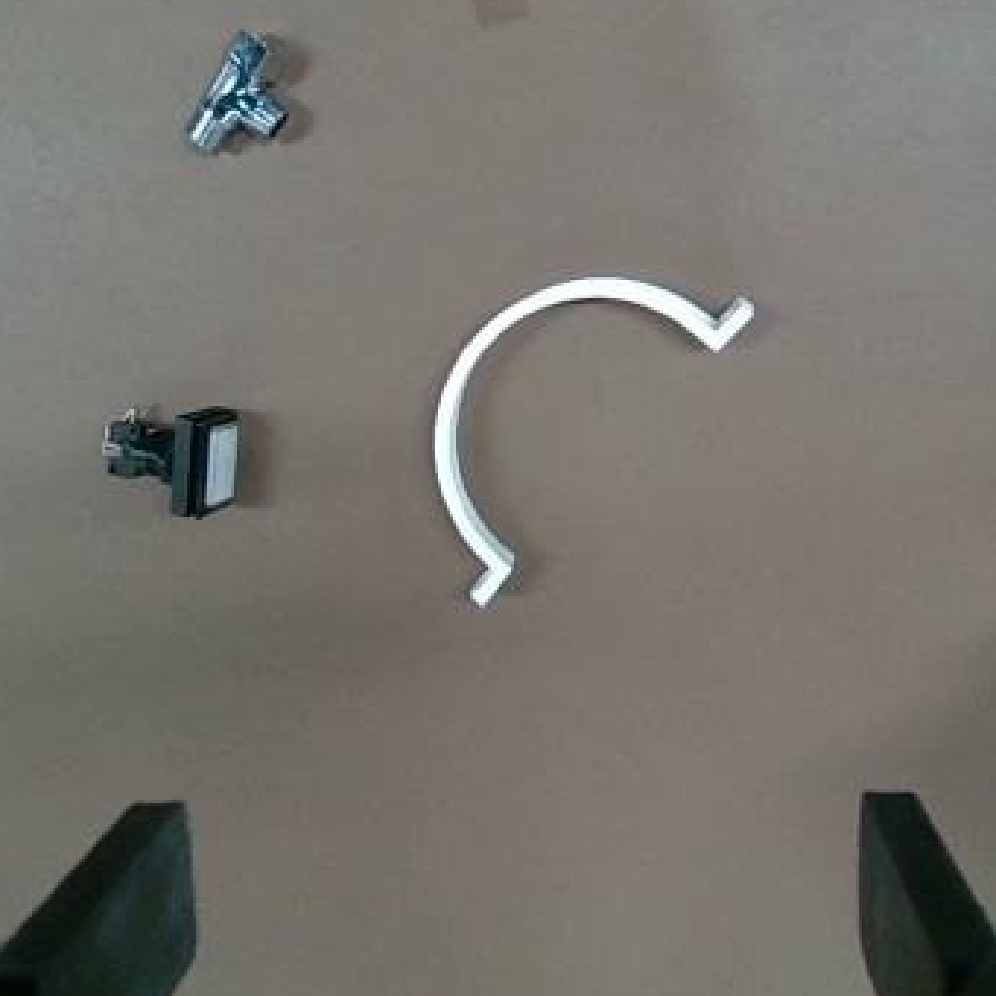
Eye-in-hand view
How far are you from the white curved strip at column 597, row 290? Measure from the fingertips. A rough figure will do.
Around 40 centimeters to the white curved strip at column 597, row 290.
